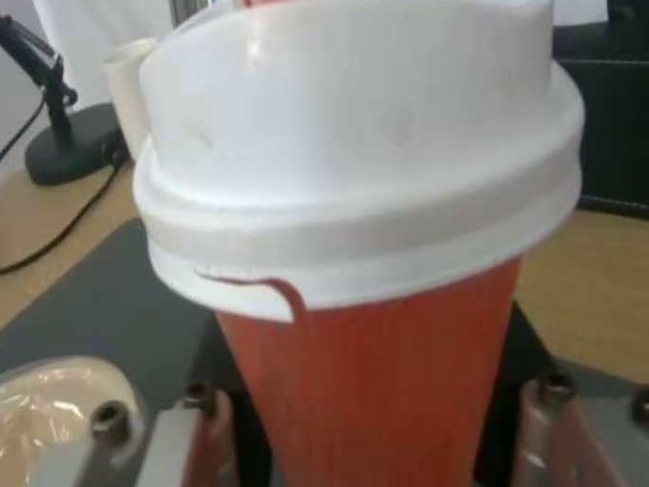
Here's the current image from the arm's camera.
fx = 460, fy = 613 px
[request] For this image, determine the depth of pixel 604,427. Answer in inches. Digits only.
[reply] 3.2
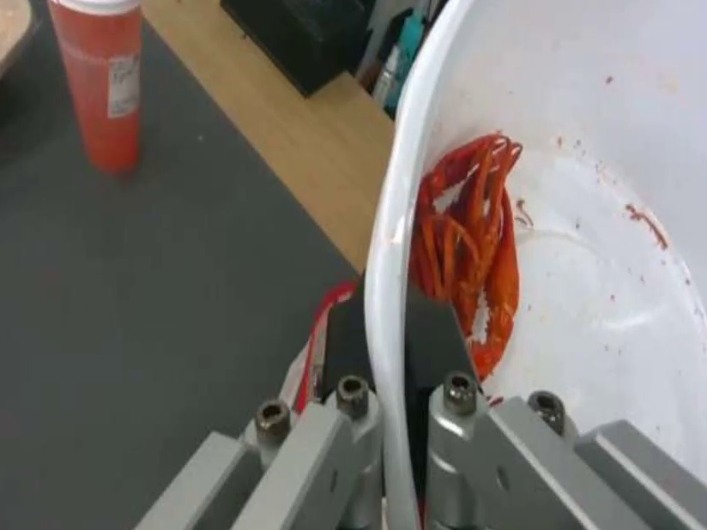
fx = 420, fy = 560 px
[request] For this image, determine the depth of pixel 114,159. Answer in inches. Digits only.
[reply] 19.1
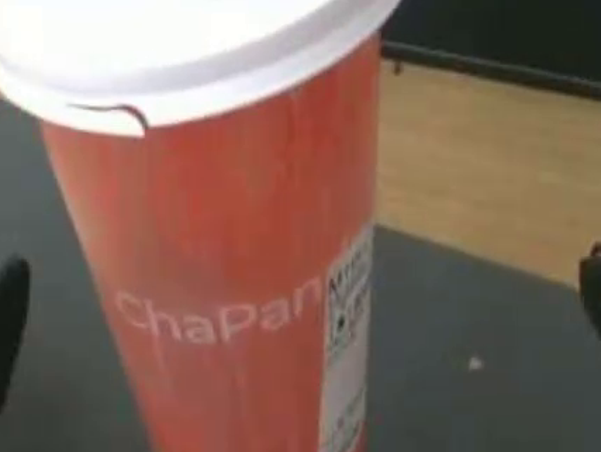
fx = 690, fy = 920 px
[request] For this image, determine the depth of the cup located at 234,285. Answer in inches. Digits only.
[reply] 5.3
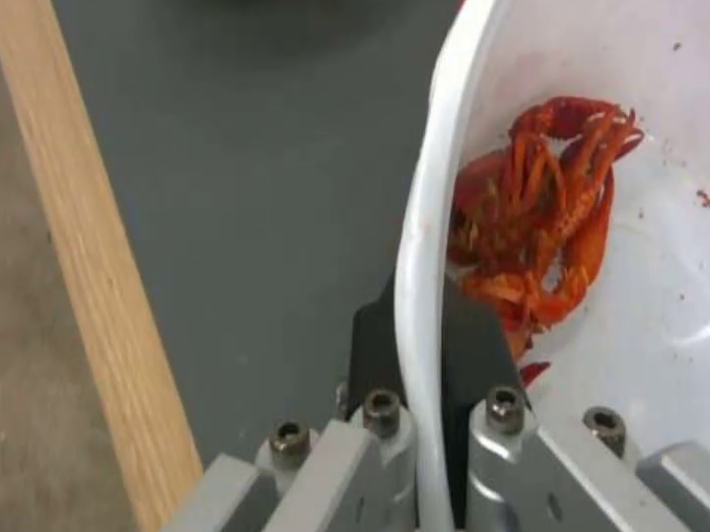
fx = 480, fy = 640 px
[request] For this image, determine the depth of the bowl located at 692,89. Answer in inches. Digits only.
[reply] 7.0
